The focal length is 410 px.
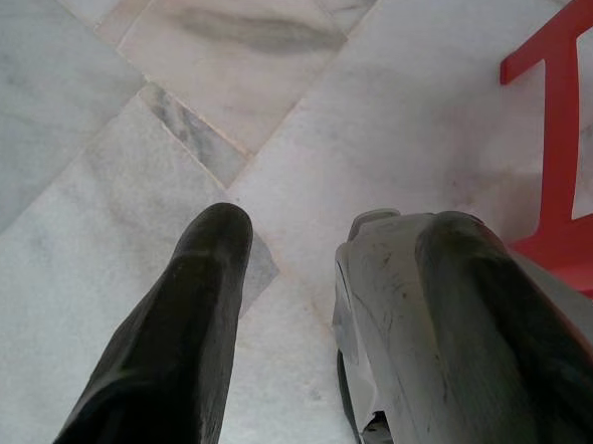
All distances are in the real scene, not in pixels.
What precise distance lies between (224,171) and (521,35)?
46.0 cm

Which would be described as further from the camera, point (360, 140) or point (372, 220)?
point (360, 140)

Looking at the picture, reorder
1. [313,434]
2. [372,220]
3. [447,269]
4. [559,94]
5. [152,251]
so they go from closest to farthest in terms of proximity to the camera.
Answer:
[447,269], [372,220], [559,94], [313,434], [152,251]

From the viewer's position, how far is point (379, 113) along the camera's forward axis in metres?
0.555

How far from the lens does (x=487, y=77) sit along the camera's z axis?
552mm

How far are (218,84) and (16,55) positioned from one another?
316mm

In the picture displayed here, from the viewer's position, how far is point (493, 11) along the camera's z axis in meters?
0.569

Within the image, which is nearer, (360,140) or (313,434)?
(313,434)

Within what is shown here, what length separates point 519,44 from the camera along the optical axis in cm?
55.7

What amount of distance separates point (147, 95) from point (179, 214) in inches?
7.24

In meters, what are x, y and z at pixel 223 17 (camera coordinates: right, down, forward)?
(-0.107, -0.303, 0.597)

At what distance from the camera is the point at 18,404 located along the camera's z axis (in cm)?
52.5

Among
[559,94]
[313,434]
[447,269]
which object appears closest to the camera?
[447,269]

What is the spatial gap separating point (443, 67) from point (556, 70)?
0.526 ft

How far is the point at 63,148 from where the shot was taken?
583mm

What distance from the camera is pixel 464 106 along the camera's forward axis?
54.7 centimetres

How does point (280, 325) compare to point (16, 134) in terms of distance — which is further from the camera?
point (16, 134)

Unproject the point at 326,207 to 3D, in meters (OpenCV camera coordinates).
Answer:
(0.040, -0.019, 0.537)

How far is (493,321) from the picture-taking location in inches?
2.55

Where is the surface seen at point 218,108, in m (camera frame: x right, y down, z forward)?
(-0.109, -0.159, 0.573)

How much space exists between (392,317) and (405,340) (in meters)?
0.012

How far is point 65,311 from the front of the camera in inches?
21.32

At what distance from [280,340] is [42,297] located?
326 mm
